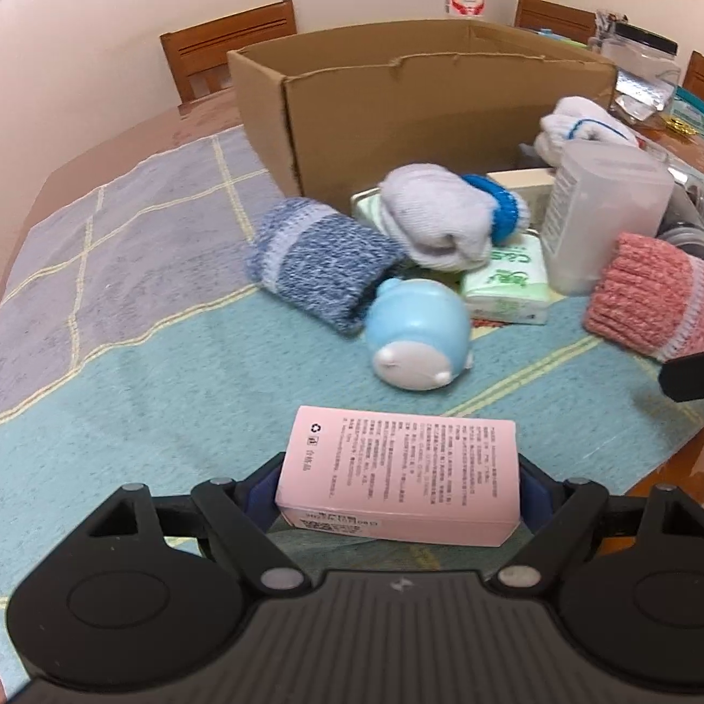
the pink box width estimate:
1.6 inches
